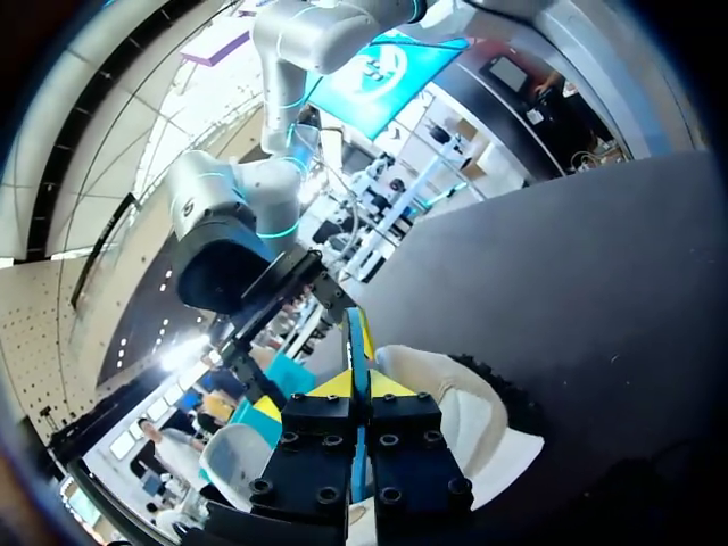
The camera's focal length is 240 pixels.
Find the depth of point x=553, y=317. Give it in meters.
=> 0.158 m
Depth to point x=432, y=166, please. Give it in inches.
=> 82.6 in
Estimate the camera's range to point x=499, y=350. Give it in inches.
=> 7.7 in
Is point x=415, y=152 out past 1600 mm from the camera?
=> yes
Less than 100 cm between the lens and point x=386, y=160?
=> no
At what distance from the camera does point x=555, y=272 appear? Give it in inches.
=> 7.2 in
